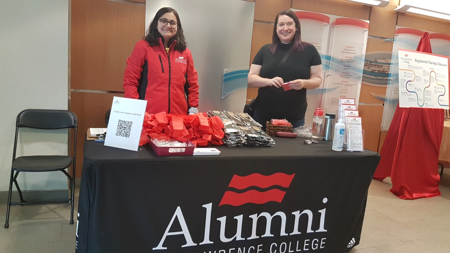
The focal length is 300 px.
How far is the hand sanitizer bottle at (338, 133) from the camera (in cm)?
182.2
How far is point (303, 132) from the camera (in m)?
2.238
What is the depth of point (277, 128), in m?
2.160
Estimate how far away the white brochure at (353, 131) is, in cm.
185.5
